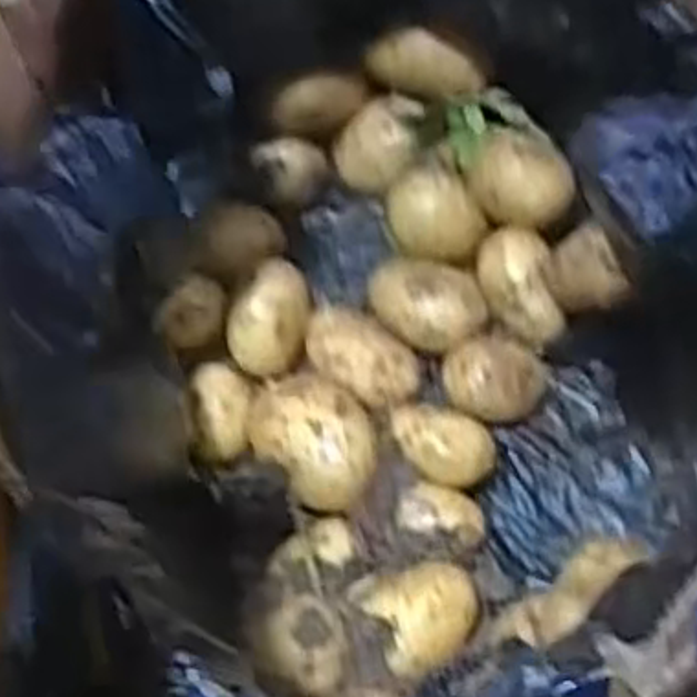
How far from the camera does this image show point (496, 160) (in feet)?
2.571

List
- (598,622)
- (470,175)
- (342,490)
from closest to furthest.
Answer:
(598,622) → (342,490) → (470,175)

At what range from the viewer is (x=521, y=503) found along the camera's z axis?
2.516 ft

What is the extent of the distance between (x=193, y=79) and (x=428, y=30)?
0.670 ft

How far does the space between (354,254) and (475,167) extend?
110 mm

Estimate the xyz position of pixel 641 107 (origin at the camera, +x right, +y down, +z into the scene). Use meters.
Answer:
(0.130, -0.107, 0.547)

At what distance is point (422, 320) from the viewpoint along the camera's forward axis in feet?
2.519

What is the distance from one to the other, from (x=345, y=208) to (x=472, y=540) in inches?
10.23

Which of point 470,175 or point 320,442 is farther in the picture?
point 470,175

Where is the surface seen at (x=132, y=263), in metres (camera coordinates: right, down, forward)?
(-0.117, -0.046, 0.666)

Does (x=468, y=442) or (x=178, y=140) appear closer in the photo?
(x=178, y=140)

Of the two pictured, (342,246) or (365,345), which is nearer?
(365,345)

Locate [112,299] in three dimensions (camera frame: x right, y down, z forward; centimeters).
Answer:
(-12.7, -2.6, 66.0)

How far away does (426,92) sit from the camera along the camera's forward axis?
79.2cm

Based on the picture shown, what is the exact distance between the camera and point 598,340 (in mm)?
813

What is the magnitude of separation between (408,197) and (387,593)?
10.47 inches

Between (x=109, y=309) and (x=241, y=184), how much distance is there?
7.32 inches

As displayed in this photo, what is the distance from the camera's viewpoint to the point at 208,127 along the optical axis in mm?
651

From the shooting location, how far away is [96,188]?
2.032ft

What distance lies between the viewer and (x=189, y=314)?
31.00 inches

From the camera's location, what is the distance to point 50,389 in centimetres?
56.0

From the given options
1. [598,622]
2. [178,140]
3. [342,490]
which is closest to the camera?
[598,622]

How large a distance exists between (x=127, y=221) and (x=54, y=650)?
9.45 inches
